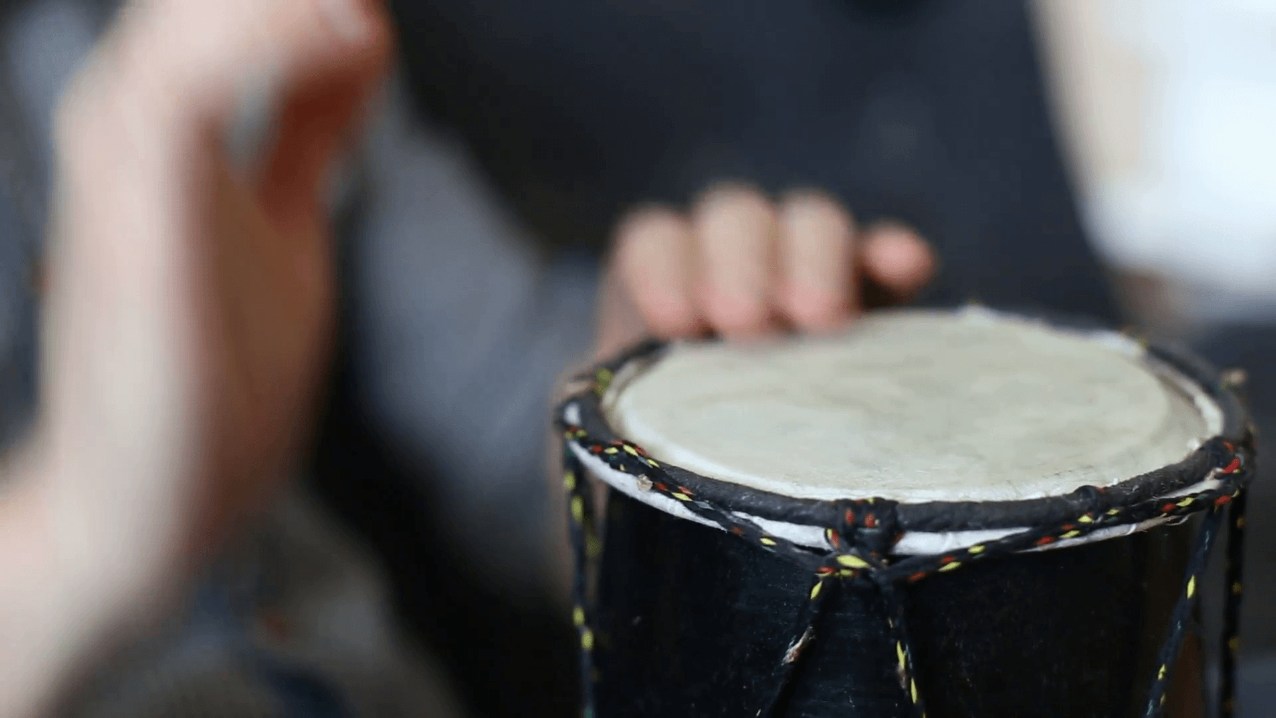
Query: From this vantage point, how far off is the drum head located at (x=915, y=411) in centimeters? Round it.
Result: 30 cm
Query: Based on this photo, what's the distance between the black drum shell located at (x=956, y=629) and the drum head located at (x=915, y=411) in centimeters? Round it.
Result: 5 cm
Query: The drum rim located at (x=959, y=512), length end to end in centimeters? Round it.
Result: 13 cm
